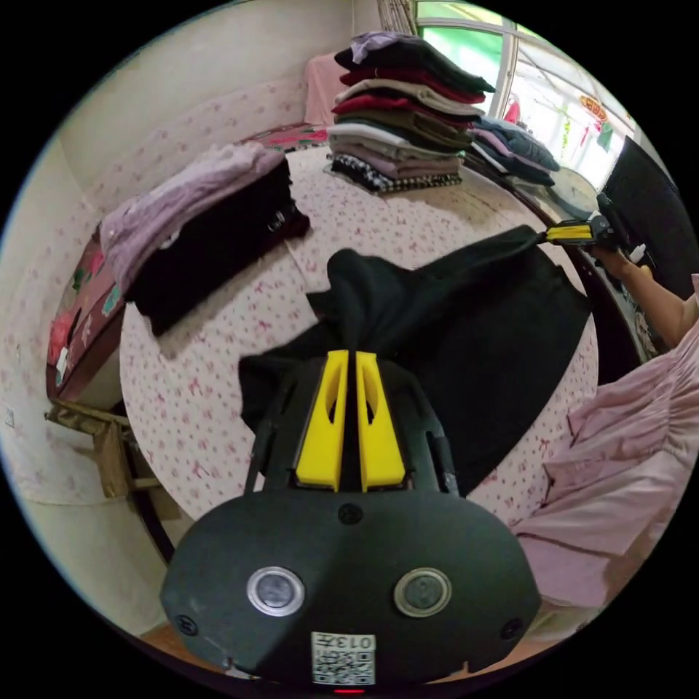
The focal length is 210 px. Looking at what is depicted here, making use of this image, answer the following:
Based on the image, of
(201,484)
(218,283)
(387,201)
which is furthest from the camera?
(387,201)

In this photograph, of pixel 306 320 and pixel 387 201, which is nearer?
pixel 306 320

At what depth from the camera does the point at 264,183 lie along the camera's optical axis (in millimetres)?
264

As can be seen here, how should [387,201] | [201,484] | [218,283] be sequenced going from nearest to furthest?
1. [201,484]
2. [218,283]
3. [387,201]

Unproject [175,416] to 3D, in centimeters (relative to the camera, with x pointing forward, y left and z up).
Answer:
(25.6, 29.3, -10.3)

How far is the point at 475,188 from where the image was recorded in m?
0.498

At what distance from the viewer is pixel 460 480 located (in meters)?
0.216

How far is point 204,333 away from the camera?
30.7 centimetres

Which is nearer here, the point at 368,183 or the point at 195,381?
the point at 195,381

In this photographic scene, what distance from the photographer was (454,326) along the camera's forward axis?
289mm

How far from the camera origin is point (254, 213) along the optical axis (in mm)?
292

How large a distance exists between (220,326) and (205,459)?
8.61 inches

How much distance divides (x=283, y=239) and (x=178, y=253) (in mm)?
205

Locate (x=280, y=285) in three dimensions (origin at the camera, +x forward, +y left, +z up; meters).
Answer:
(0.338, 0.125, 0.123)

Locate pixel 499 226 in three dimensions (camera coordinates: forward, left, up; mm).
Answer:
(421, -422, 362)

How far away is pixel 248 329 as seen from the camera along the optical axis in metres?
0.308

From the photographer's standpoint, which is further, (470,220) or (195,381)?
(470,220)

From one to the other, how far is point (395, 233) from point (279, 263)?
24.6 centimetres

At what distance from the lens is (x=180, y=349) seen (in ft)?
0.977

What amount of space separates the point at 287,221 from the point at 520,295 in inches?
19.63

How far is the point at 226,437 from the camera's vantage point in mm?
248

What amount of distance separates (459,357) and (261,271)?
1.238 ft

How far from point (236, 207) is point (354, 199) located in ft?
1.002
